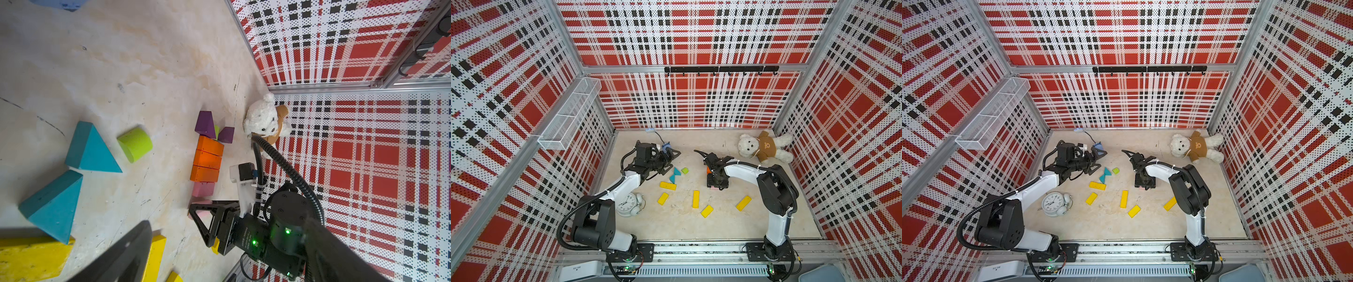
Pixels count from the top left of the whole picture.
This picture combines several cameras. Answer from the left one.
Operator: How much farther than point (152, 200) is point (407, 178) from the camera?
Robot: Looks like 0.332m.
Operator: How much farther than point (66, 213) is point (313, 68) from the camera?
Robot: Looks like 0.511m.
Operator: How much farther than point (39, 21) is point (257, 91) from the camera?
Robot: Looks like 0.517m.
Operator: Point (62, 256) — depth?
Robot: It's roughly 0.149m from the lens.
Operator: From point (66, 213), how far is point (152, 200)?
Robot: Close to 0.116m.
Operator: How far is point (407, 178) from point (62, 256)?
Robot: Close to 0.926m.
